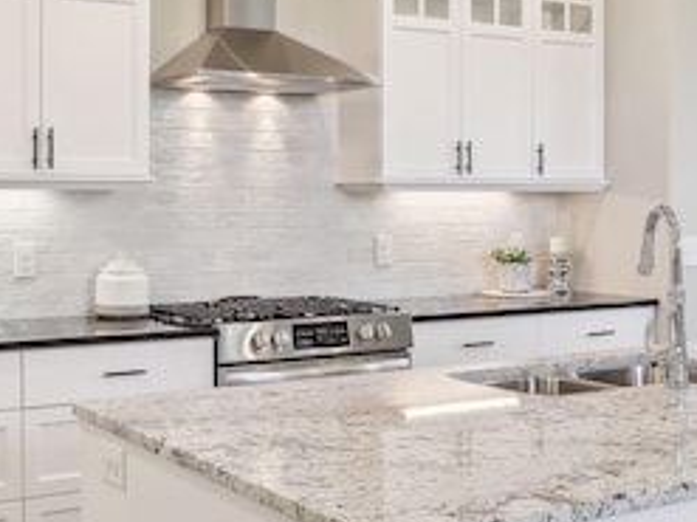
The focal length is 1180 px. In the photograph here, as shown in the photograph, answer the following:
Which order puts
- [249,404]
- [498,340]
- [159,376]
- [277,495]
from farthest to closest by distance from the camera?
[498,340] → [159,376] → [249,404] → [277,495]

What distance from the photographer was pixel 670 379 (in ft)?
8.11

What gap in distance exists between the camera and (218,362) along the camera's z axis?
150 inches

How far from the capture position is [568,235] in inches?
213

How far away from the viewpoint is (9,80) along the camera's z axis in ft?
12.3

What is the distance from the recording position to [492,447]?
1906 mm

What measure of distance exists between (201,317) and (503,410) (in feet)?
6.14

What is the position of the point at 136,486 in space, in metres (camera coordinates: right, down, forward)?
(-0.36, 0.38, 2.03)

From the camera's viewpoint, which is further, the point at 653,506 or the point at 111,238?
the point at 111,238

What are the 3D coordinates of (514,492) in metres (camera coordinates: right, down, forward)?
(0.23, 0.31, 1.63)

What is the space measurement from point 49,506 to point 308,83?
1.75 meters

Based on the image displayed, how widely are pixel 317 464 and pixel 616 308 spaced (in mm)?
3288

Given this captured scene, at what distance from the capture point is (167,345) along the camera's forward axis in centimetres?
374

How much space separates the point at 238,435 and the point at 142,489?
0.20m

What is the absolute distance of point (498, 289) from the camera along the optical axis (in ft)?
17.1

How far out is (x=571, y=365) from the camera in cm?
276

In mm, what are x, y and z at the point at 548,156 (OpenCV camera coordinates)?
(851, -445, 5016)

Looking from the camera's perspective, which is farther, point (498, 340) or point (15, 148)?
point (498, 340)

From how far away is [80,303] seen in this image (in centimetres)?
424

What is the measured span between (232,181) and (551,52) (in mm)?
1497

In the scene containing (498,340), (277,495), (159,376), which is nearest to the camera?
(277,495)

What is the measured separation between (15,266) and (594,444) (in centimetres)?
269

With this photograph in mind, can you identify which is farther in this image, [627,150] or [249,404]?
[627,150]
